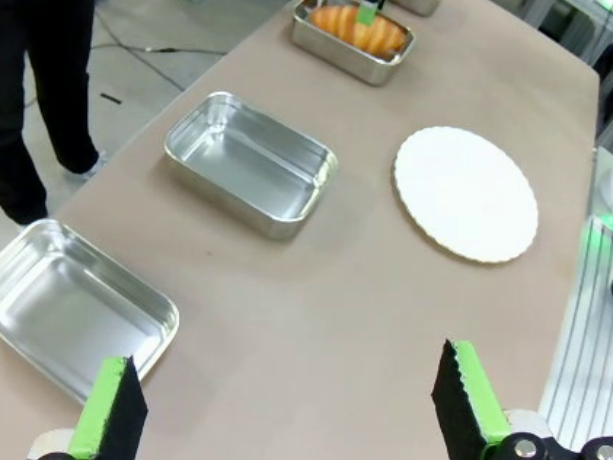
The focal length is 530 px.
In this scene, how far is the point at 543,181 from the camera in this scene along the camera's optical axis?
78.6 centimetres

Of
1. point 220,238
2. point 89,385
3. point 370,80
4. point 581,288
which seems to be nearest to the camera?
point 89,385

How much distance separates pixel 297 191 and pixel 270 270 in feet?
0.368

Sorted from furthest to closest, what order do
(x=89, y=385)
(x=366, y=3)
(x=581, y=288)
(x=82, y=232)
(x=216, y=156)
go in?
(x=581, y=288) > (x=366, y=3) > (x=216, y=156) > (x=82, y=232) > (x=89, y=385)

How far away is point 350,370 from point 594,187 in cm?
80.0

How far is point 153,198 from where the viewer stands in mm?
591

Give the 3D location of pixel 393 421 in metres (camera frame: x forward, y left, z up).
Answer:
(0.528, -0.095, -0.200)

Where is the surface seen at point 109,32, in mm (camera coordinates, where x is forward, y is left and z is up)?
(1980, 801, 823)

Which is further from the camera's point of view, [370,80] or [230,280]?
[370,80]

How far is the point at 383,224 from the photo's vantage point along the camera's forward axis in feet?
2.157

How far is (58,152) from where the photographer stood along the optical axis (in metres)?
1.461

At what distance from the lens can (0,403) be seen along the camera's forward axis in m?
0.428

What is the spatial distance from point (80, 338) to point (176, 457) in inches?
6.01

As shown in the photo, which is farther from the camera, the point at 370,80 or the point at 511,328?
the point at 370,80

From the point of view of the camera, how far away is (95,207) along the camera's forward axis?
56.3 centimetres

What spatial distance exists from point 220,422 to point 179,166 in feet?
0.912

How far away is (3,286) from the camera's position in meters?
0.467

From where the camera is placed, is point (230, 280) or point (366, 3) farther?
point (366, 3)

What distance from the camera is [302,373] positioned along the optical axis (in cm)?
53.1

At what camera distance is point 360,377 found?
1.786ft

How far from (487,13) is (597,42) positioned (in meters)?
1.063

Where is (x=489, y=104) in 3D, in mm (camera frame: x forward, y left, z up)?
(852, -317, 212)

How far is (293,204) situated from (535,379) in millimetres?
371
